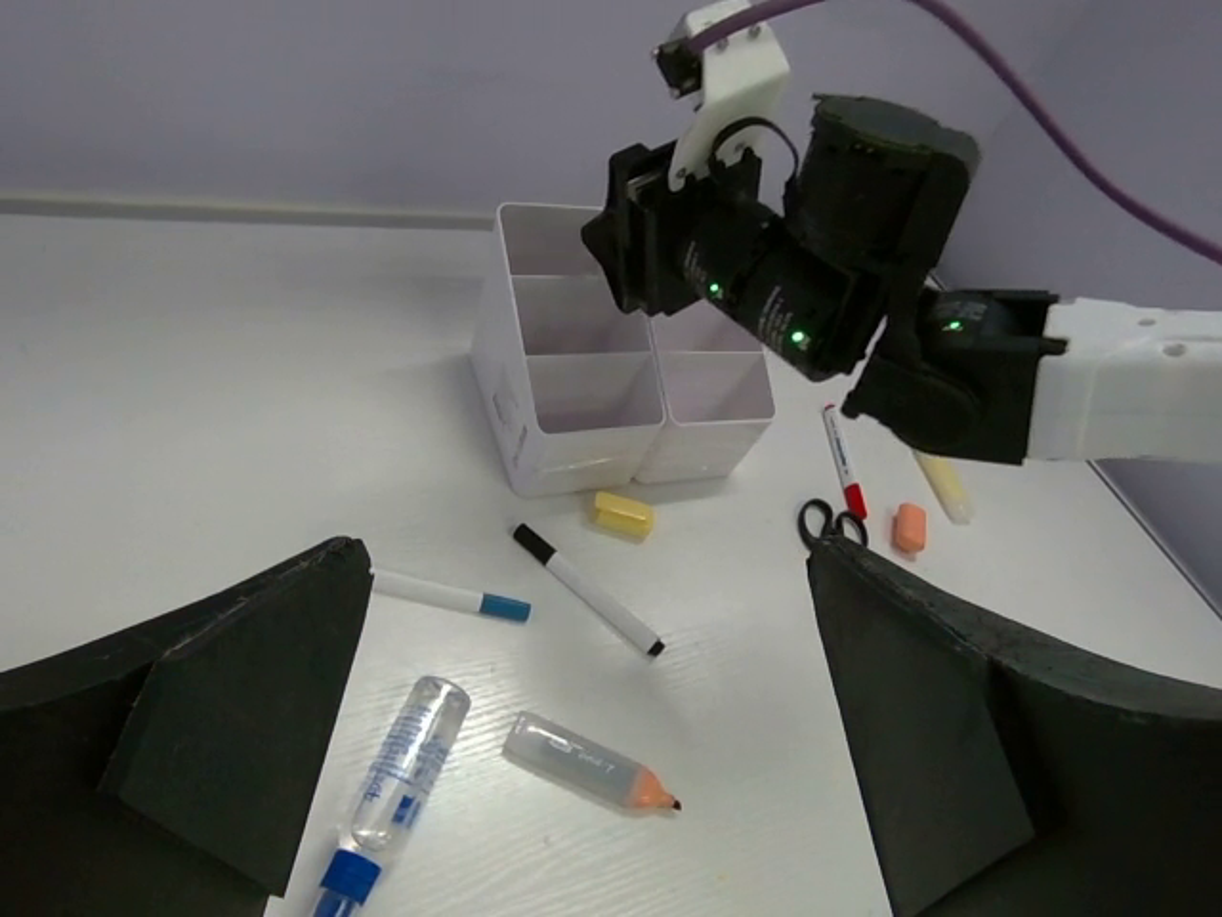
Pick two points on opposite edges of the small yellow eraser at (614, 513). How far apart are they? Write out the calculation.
Actual span ≈ 4.2 cm
Endpoints: (593, 507), (652, 524)
Apparent span = √((652 − 593)² + (524 − 507)²) = 61 px
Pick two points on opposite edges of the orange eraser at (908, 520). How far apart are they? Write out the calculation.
Actual span ≈ 4.3 cm
Endpoints: (908, 503), (908, 553)
Apparent span = 553 − 503 = 50 px
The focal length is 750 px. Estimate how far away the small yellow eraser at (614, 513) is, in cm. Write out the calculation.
Depth = focal length × actual span ÷ apparent span = 750 × 4.2 ÷ 61 = 51.6 cm
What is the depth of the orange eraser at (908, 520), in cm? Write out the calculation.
Depth = focal length × actual span ÷ apparent span = 750 × 4.3 ÷ 50 = 64.5 cm
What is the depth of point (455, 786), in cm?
38.4
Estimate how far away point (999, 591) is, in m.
0.611
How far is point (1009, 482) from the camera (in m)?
0.709
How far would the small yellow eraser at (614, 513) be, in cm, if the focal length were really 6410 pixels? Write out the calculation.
Depth = focal length × actual span ÷ apparent span = 6410 × 4.2 ÷ 61 = 441.3 cm
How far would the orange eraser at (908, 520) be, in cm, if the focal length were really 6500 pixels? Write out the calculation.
Depth = focal length × actual span ÷ apparent span = 6500 × 4.3 ÷ 50 = 559.0 cm
